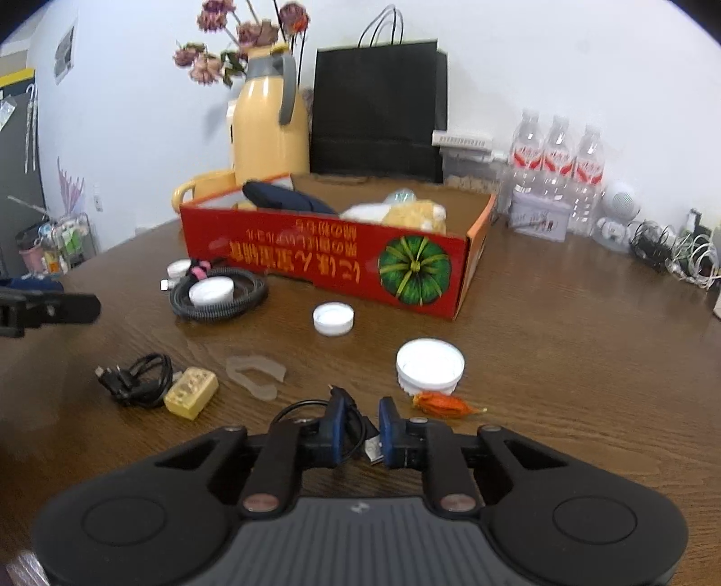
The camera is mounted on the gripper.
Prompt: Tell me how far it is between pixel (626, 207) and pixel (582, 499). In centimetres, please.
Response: Approximately 65.0cm.

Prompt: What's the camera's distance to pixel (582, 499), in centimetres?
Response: Approximately 4.9cm.

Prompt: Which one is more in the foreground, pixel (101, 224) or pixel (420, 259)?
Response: Pixel (420, 259).

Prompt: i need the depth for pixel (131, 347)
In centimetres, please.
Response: Approximately 22.6cm.

